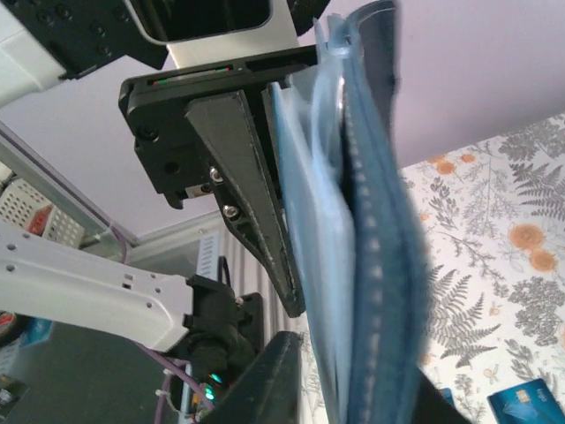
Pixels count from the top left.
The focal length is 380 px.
Prompt: lateral offset of the blue VIP card at (524, 405) from the gripper fingers?
Response: 18.7 cm to the right

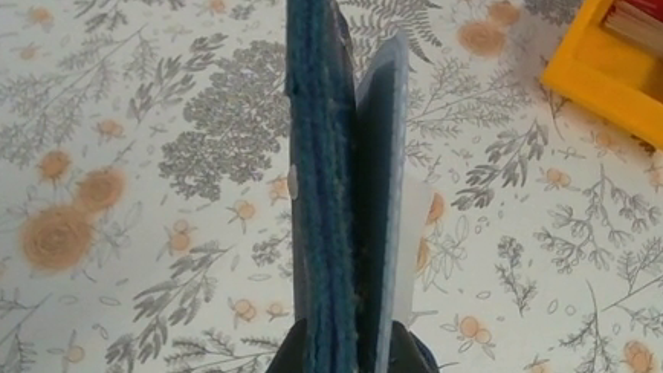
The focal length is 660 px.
Prompt: lateral offset of the orange bin at (630, 97) from the gripper fingers?
Response: 20.7 cm to the right

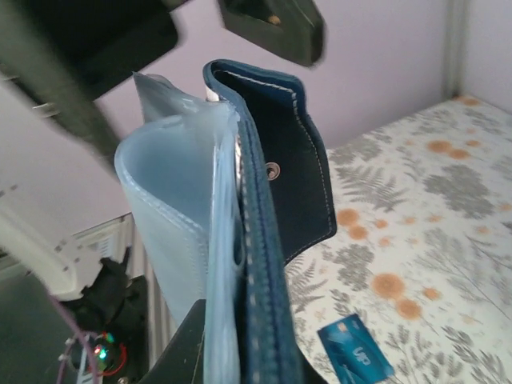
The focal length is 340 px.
Prompt: lateral offset of the blue plastic card at (361, 364) from the gripper fingers?
Response: 15.2 cm to the right

